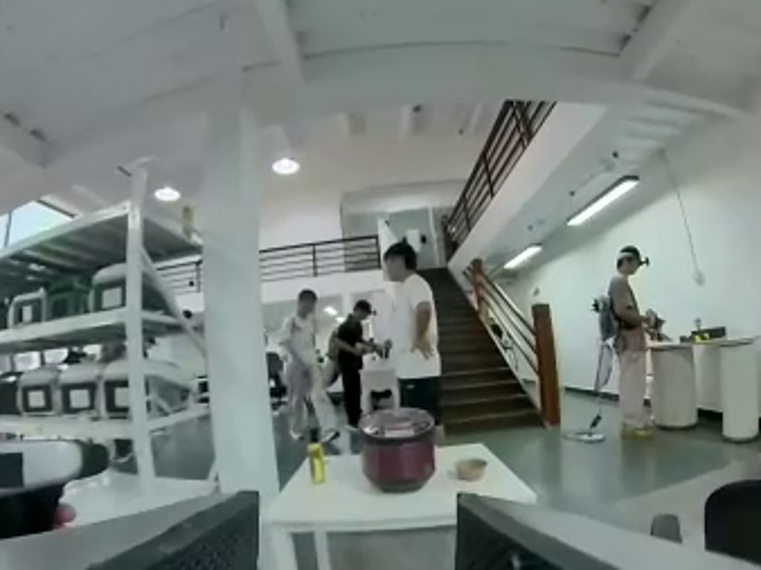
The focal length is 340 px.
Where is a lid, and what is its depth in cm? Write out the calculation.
Pixel: (392, 422)
Edges: (361, 424), (433, 424)
Apparent size = 433 − 361 = 72 px
Physical size ≈ 23.2 cm
Depth = focal length × physical size ÷ apparent size = 340 × 23.2 ÷ 72 = 109.6 cm
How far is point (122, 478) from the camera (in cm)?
158.1
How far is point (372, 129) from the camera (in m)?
7.240
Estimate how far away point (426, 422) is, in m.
1.056
